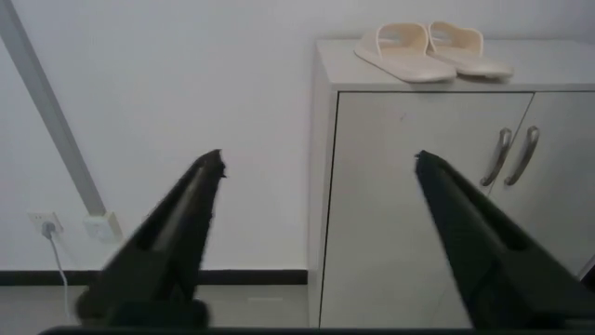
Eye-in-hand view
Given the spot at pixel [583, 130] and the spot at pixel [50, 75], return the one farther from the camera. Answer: the spot at pixel [50, 75]
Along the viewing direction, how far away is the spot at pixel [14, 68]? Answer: 53.4cm
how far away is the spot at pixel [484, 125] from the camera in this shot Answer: 35.7cm
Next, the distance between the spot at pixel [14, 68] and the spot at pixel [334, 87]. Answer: 59.5cm
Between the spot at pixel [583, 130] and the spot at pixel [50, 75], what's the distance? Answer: 84.0cm
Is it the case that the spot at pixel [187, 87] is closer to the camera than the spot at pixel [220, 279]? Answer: yes
